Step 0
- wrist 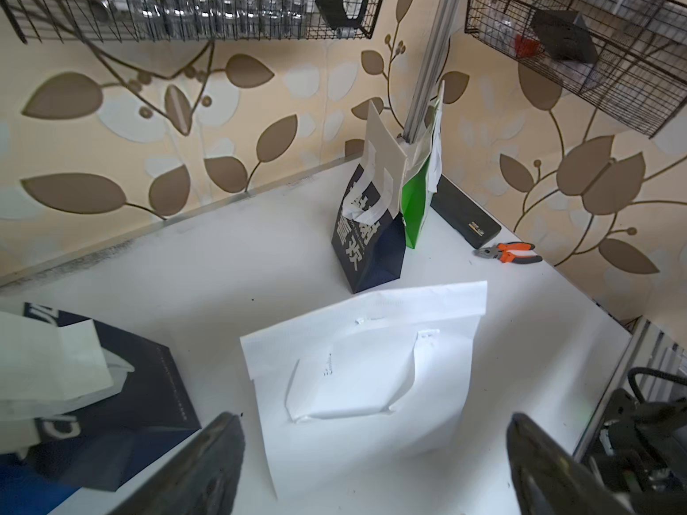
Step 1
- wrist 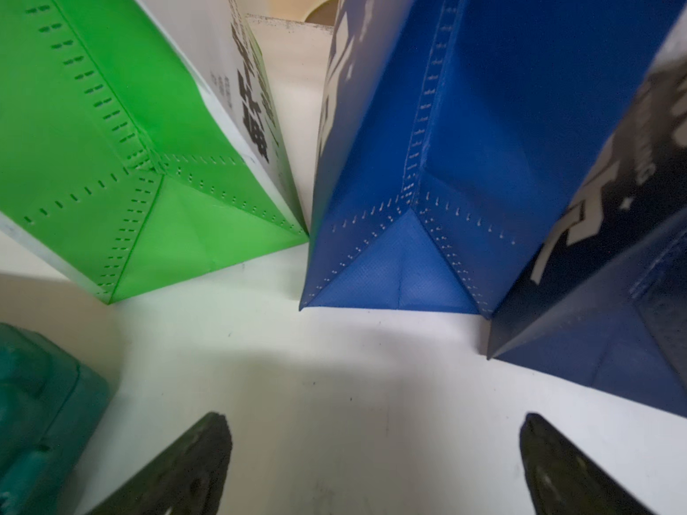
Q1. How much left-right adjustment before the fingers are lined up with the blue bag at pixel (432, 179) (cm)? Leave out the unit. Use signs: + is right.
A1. 2.4

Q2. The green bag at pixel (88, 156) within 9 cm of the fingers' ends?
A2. no

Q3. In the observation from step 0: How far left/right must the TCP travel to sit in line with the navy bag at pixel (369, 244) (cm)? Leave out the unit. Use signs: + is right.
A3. -0.7

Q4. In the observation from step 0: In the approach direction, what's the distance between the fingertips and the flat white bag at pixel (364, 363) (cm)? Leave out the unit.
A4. 15.3

